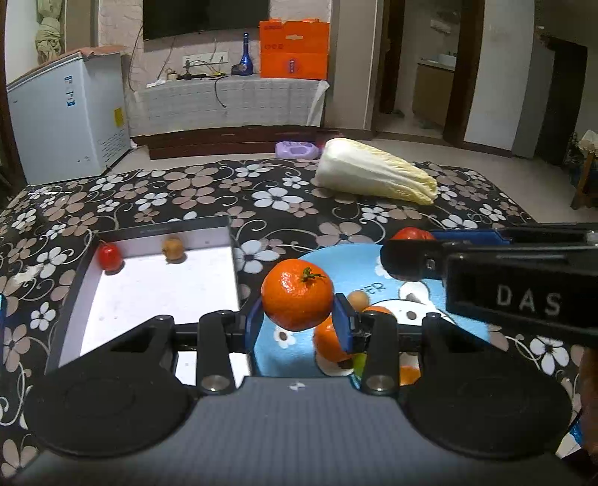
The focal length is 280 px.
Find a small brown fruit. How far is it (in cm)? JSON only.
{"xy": [173, 249], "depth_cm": 29.4}
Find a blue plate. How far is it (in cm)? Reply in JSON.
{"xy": [295, 353], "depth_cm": 21.6}
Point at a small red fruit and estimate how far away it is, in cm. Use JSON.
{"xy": [109, 257], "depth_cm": 27.0}
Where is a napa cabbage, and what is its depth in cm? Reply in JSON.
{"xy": [374, 173], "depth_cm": 40.7}
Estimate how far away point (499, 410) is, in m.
0.041
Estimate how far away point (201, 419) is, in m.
0.047
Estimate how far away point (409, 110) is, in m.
3.150
